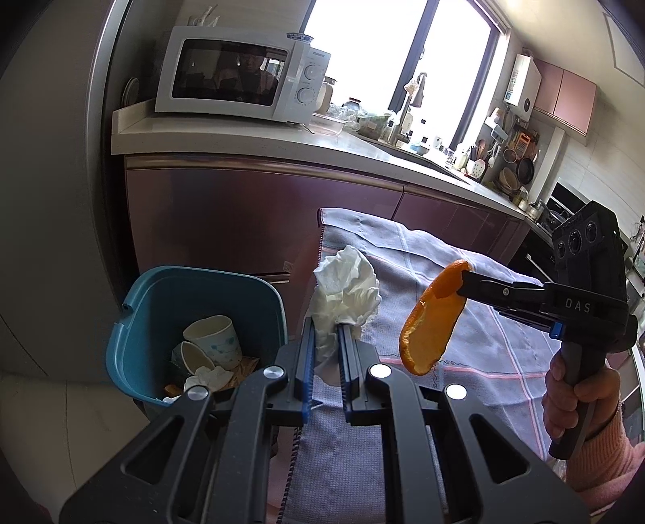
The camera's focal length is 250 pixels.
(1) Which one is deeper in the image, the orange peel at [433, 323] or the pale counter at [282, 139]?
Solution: pale counter
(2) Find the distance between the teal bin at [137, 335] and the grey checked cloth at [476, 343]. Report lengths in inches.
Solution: 16.9
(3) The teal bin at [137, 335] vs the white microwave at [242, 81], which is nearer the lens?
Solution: teal bin
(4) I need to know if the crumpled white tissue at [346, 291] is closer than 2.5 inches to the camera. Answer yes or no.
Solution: no
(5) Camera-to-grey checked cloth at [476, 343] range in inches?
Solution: 10.6
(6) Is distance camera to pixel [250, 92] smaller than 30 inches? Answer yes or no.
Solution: yes
